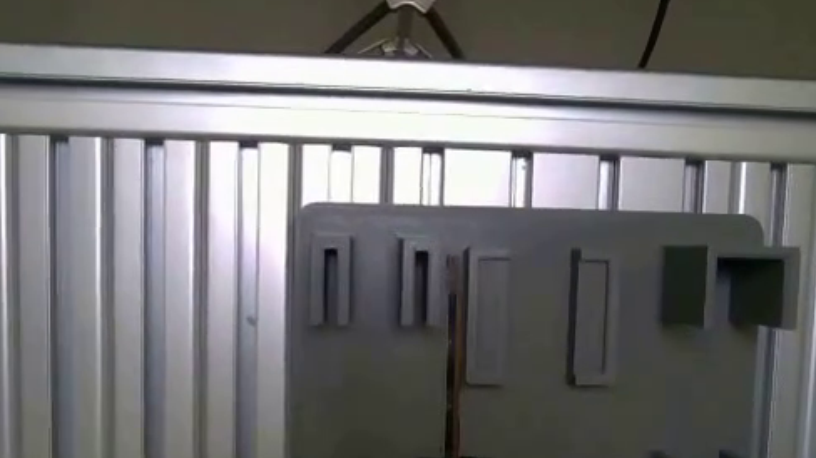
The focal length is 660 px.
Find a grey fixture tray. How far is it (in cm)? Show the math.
Position in the image: (616, 323)
Edges: (292, 355), (752, 388)
Size in the image = √((752 - 292)² + (388 - 355)²) = 461 px
Actual size ≈ 20.6 cm
Distance from the camera = focal length × actual size / size in the image = 660 × 20.6 / 461 = 29.5 cm
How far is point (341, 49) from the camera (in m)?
0.820
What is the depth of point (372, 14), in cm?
76.1
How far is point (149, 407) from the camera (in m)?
0.290
